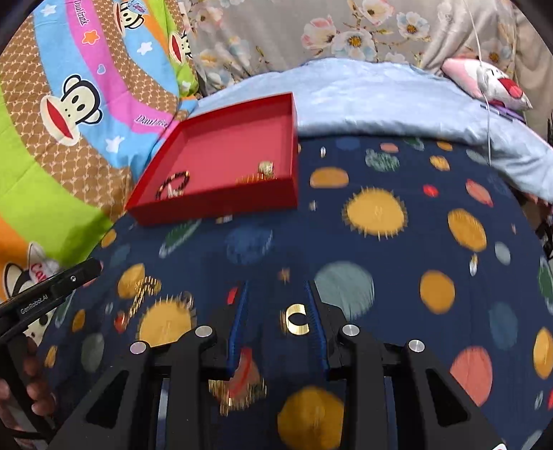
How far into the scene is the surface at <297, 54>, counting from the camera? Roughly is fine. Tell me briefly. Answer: The camera is separated from the surface at <297, 54> by 86 cm.
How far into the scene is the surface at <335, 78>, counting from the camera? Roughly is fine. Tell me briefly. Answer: The camera is separated from the surface at <335, 78> by 70 cm.
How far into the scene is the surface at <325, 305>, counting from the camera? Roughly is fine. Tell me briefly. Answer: The camera is separated from the surface at <325, 305> by 9 cm.
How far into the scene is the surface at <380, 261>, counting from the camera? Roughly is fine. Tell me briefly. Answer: The camera is separated from the surface at <380, 261> by 17 cm.
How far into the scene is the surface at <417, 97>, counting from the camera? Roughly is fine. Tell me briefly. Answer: The camera is separated from the surface at <417, 97> by 45 cm.
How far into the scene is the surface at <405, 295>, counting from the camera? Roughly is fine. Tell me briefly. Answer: The camera is separated from the surface at <405, 295> by 14 cm.
